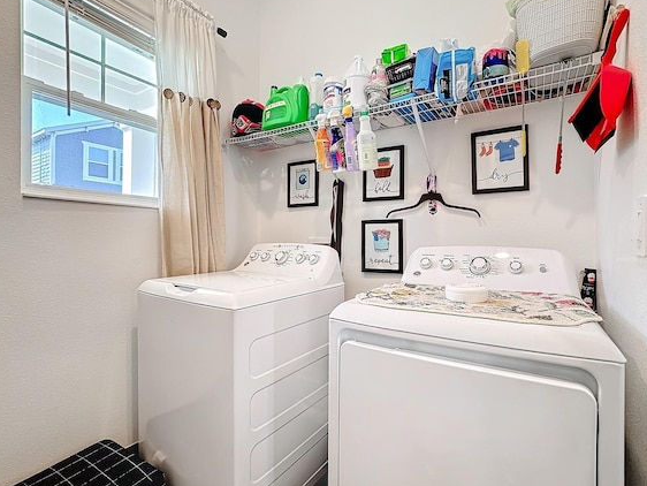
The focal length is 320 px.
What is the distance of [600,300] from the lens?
120 cm

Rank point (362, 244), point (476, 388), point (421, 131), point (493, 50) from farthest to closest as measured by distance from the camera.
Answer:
1. point (362, 244)
2. point (421, 131)
3. point (493, 50)
4. point (476, 388)

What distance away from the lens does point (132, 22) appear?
1649 millimetres

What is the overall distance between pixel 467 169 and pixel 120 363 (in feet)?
6.38

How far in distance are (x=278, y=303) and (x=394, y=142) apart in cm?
112

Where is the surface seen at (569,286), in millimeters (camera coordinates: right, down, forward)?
(930, 162, 1159)

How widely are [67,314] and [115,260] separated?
0.29 metres

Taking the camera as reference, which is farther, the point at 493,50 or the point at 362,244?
the point at 362,244

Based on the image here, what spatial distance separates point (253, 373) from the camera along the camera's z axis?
118cm

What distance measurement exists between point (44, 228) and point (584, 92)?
230 cm

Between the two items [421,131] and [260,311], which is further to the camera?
[421,131]

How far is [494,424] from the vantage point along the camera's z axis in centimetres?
75

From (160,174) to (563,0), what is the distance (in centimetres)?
183

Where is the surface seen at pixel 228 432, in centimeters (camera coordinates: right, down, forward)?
(-33, 67, 114)

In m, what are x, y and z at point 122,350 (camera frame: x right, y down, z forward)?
(-0.96, 0.52, 1.57)

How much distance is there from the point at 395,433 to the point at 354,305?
38 cm

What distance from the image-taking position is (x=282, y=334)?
1306mm

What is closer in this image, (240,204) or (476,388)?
(476,388)

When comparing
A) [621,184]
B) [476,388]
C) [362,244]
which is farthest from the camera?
[362,244]

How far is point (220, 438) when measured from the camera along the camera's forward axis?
3.80 feet

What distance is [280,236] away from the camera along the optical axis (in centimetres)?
224

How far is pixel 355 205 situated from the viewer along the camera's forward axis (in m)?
1.91

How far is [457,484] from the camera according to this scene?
0.81m
